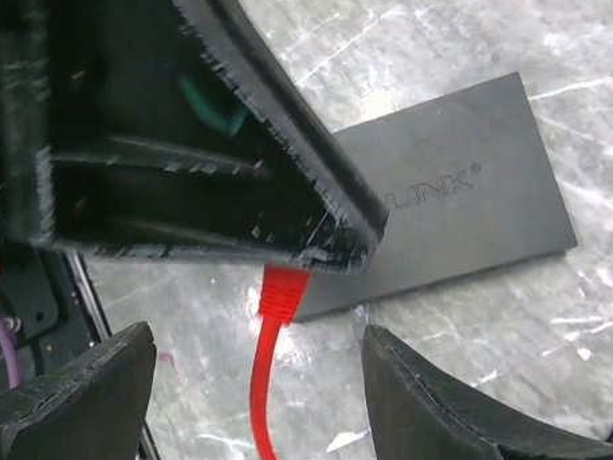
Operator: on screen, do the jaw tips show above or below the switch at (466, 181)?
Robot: below
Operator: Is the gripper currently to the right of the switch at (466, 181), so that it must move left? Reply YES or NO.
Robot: NO
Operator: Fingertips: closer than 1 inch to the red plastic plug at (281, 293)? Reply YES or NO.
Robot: YES
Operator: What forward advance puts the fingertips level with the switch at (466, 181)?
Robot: 5.4 inches
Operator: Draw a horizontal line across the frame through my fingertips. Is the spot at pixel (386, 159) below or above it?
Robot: above
